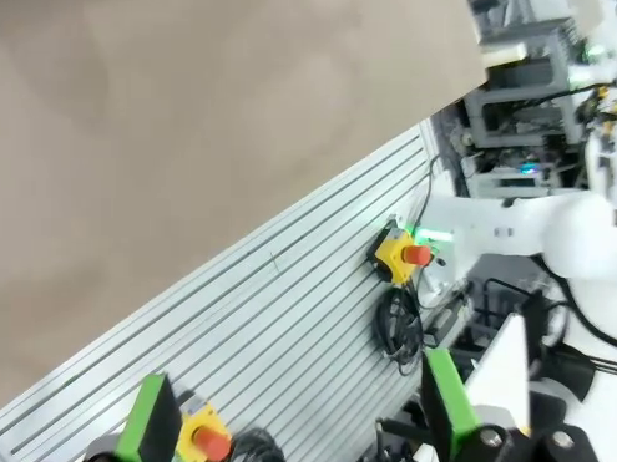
**Find the depth of pixel [489, 334].
a) 267.1 cm b) 834.1 cm c) 472.0 cm**
a) 267.1 cm

**Looking at this photo, what's the depth of the ribbed metal rail at [264, 338]?
a) 69.4 cm b) 123.6 cm**
a) 69.4 cm

**Between pixel [317, 288] and the ribbed metal rail at [264, 338], what's the distance?
a) 27.4 cm b) 13.1 cm**
b) 13.1 cm

**Need depth of pixel [28, 120] from the camera.
a) 125.5 cm b) 63.3 cm c) 16.1 cm d) 32.0 cm**
d) 32.0 cm

**What depth does the camera see pixel [317, 288] at?
a) 76.6 cm b) 111.7 cm**
a) 76.6 cm

